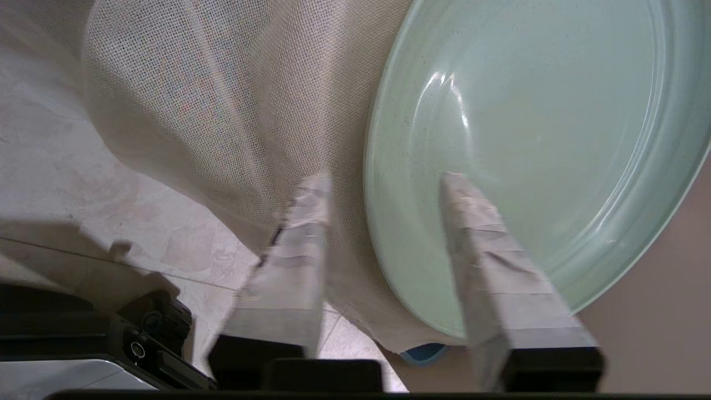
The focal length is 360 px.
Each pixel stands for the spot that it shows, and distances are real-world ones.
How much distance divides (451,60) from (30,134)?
56.8 cm

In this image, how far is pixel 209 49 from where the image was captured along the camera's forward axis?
0.125 m

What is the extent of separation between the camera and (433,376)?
247 mm

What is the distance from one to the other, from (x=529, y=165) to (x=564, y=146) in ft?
0.078

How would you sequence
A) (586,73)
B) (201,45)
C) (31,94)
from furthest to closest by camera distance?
(31,94)
(586,73)
(201,45)

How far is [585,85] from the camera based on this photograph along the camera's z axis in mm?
183

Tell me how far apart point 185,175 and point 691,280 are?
28.1cm

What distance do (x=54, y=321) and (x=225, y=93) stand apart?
1.338ft

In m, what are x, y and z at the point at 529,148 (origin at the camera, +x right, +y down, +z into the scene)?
(0.090, -0.029, 0.187)

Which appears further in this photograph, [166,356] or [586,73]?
[166,356]

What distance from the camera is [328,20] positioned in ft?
0.401

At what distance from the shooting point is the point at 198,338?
27.29 inches

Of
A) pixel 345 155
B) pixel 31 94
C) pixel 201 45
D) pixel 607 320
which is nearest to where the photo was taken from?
pixel 201 45

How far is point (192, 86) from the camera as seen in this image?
130 millimetres

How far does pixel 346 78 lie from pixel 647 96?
17.7 cm

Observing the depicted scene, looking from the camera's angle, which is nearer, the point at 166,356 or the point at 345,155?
the point at 345,155

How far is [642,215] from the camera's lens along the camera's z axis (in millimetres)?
224

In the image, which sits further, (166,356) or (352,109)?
(166,356)

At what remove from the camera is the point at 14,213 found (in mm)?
492

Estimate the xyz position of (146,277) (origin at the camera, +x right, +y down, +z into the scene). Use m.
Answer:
(-0.354, 0.124, 0.606)

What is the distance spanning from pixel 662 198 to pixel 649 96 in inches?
2.51

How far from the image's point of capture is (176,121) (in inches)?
5.35

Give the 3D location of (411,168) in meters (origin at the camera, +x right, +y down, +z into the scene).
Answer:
(0.023, -0.015, 0.154)
